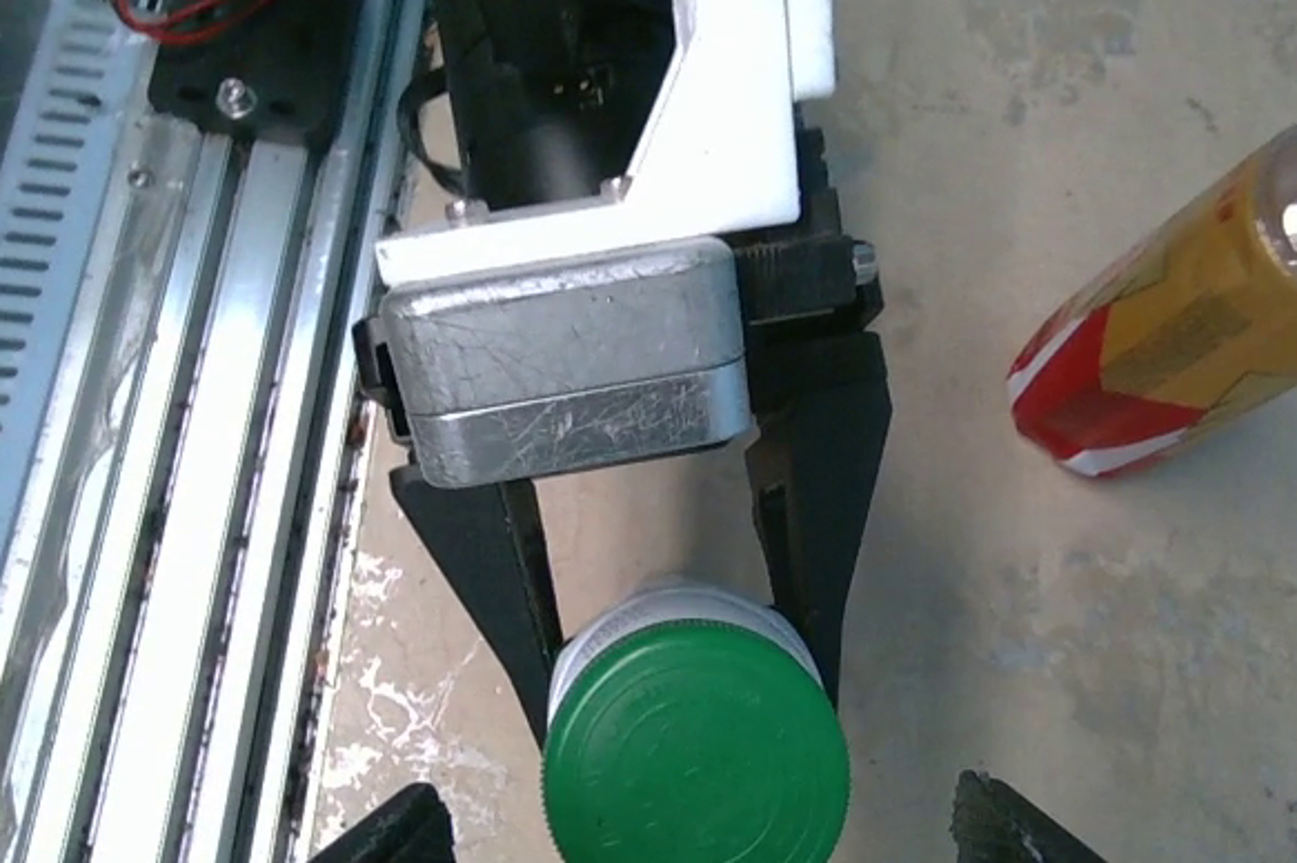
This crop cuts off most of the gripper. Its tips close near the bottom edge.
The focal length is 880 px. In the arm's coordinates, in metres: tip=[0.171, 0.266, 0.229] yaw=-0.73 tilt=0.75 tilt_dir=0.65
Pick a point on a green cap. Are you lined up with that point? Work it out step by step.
Green cap: pixel (697, 750)
Going straight down, the gripper lands at: (685, 818)
Gap right in the image ≈ 0.001 m
Gap up in the image ≈ 0.008 m
Image right, in the arm's axes = (cos(yaw), sin(yaw)) = (cos(-0.73), sin(-0.73)) = (0.745, -0.667)
Image up, in the arm's axes = (-sin(yaw), cos(yaw)) = (0.667, 0.745)
Move = gap right × image right + gap up × image up = 0.001 × (0.745, -0.667) + 0.008 × (0.667, 0.745) = (0.006, 0.005) m
Target = tip + move = (0.171, 0.266) + (0.006, 0.005) = (0.177, 0.271) m
Distance to move = √(0.006² + 0.005²) = 0.008 m
Lined up (within 0.02 m)? 0.008 < 0.02, so yes
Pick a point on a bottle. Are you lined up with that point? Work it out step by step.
Bottle: pixel (1271, 279)
Going straight down, the gripper lands at: (685, 818)
Gap right in the image ≈ 0.180 m
Gap up in the image ≈ 0.137 m
Image right, in the arm's axes = (cos(yaw), sin(yaw)) = (cos(-0.73), sin(-0.73)) = (0.745, -0.667)
Image up, in the arm's axes = (-sin(yaw), cos(yaw)) = (0.667, 0.745)
Move = gap right × image right + gap up × image up = 0.180 × (0.745, -0.667) + 0.137 × (0.667, 0.745) = (0.225, -0.018) m
Target = tip + move = (0.171, 0.266) + (0.225, -0.018) = (0.396, 0.248) m
Distance to move = √(0.225² + (-0.018)²) = 0.226 m
Lined up (within 0.02 m)? 0.226 ≥ 0.02, so no
